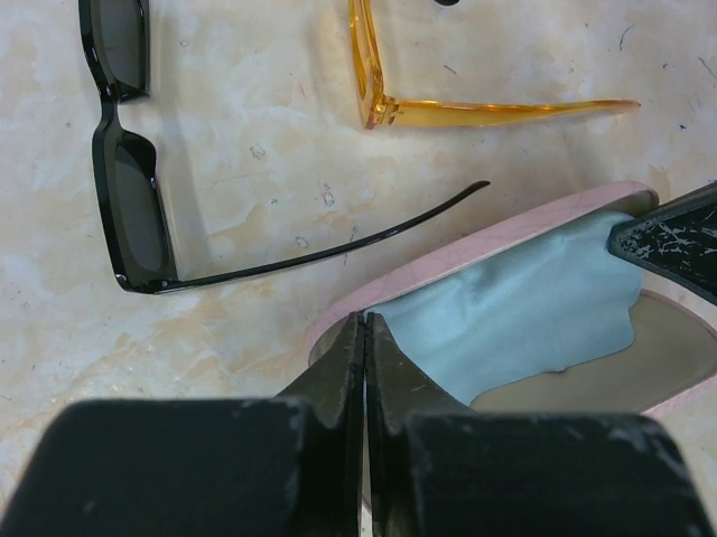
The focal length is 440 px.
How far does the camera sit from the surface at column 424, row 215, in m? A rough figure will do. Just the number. 0.21
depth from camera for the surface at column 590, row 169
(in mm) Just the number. 225
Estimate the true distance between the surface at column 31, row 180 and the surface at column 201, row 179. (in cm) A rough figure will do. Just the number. 7
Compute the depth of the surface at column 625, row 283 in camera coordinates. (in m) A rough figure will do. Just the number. 0.18
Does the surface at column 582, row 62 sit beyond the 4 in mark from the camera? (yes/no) Yes.
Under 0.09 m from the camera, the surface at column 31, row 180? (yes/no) No.
